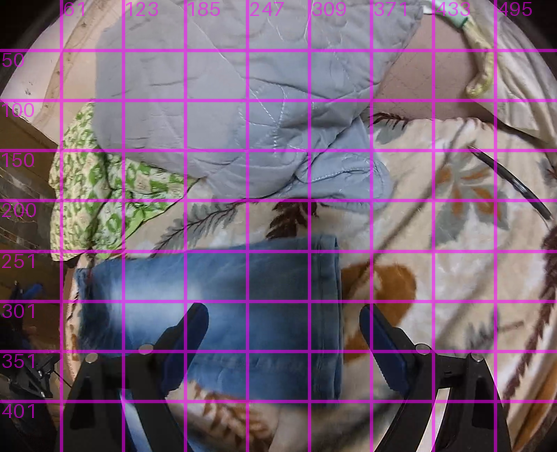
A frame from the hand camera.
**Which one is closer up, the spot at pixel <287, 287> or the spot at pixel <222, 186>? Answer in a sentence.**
The spot at pixel <287, 287> is closest.

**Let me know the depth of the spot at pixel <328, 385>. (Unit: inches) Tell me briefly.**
Estimated at 6 in.

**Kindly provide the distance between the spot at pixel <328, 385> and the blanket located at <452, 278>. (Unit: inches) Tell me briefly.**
Around 6 in.

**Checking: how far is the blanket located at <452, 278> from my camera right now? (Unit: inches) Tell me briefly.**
Approximately 6 in.

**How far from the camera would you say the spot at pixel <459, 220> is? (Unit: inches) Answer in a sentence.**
It's roughly 7 in from the lens.

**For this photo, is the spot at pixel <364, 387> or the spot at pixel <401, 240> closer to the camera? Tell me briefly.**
Looks like the spot at pixel <364, 387>.

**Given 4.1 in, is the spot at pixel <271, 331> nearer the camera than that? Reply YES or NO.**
NO

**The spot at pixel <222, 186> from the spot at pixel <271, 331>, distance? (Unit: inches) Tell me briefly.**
6 in or so.

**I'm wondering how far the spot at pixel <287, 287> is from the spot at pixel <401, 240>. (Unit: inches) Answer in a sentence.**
It comes to 5 in.

